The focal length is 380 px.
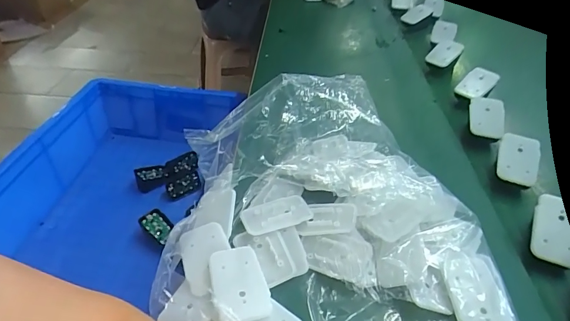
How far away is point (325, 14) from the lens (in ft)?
2.629

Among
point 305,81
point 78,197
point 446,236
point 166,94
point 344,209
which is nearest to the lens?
point 446,236

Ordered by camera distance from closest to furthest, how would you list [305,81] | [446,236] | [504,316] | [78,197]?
[504,316], [446,236], [305,81], [78,197]

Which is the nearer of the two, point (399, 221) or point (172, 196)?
point (399, 221)

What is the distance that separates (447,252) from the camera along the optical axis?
326 millimetres

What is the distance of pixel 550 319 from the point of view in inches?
12.92

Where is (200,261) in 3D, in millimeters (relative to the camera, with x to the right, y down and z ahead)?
(-76, 90, 344)

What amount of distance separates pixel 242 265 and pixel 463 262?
0.189 metres

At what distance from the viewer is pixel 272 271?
1.115 ft

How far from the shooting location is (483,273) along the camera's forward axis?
12.95 inches

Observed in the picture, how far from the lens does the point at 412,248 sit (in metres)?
0.334

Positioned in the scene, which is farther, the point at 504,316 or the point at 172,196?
the point at 172,196

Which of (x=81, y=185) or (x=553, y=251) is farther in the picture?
(x=81, y=185)

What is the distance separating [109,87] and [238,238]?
0.567 metres

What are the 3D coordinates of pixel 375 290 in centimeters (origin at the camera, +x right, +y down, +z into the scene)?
(7.7, 11.0, 32.4)

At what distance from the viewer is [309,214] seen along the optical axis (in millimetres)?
384

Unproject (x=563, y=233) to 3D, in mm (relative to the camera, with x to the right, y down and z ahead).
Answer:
(261, 69, 359)

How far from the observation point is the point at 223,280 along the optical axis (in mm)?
322

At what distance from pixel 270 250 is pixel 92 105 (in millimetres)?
587

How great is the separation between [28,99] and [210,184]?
1.556m

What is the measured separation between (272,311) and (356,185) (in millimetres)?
153

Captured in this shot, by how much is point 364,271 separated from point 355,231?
0.041 m

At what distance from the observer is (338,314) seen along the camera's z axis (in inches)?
12.56
